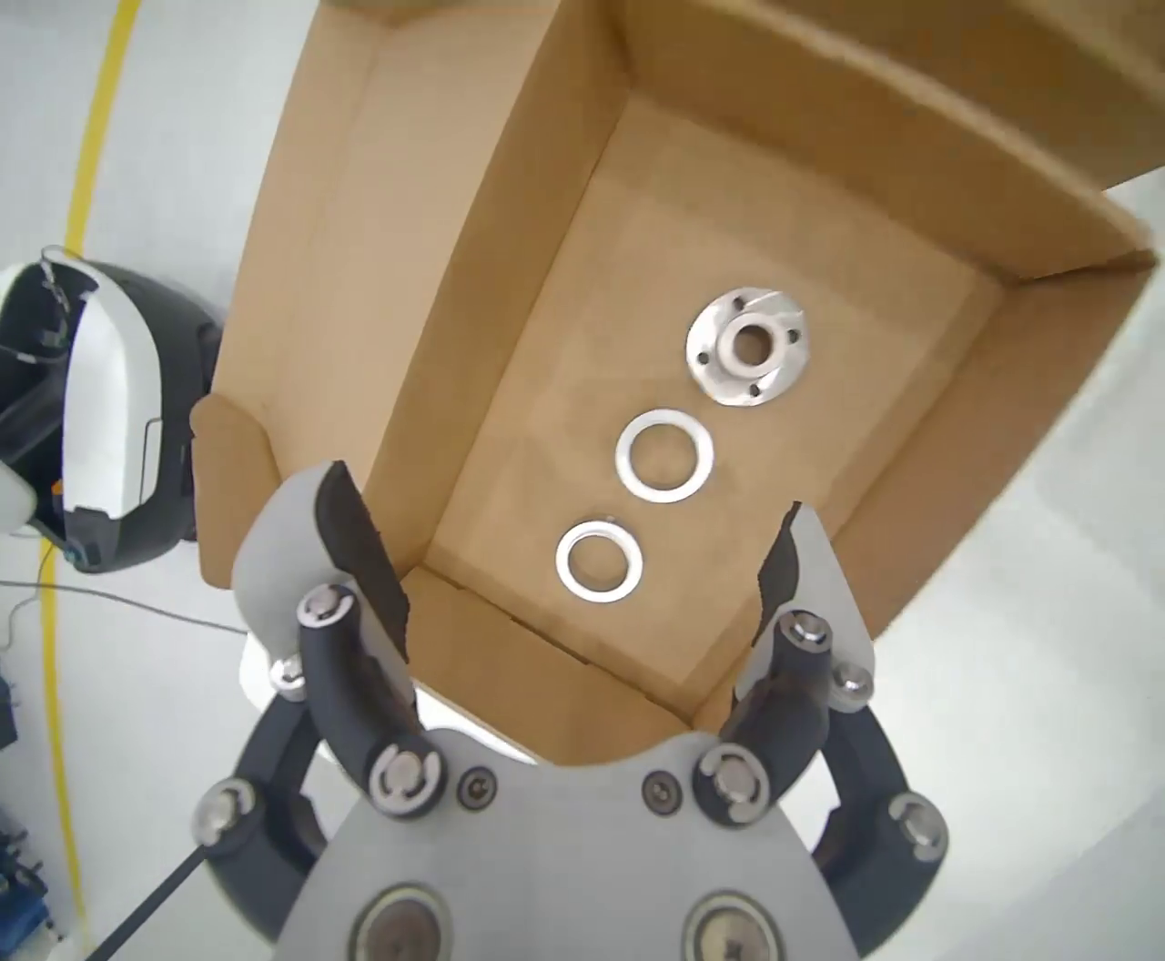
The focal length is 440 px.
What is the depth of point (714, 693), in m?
0.258
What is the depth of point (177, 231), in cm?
107.3
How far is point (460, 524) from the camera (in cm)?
27.7
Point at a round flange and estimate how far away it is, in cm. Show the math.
Location: (734, 381)
Edge pixels: (685, 346), (808, 346)
Span in the image = 808 - 685 = 123 px
Real span ~ 5.7 cm
Depth = focal length * real span / span in the image = 440 * 5.7 / 123 = 20.4 cm
